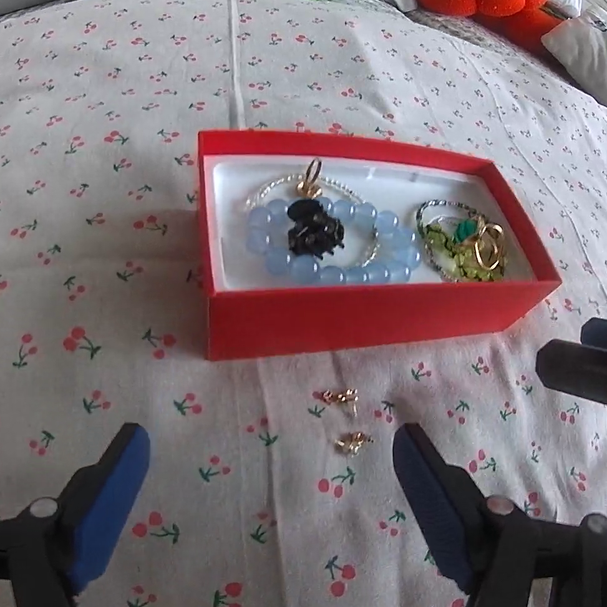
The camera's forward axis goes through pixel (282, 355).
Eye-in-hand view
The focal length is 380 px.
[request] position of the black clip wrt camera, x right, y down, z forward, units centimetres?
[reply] (1.9, -4.1, 15.3)
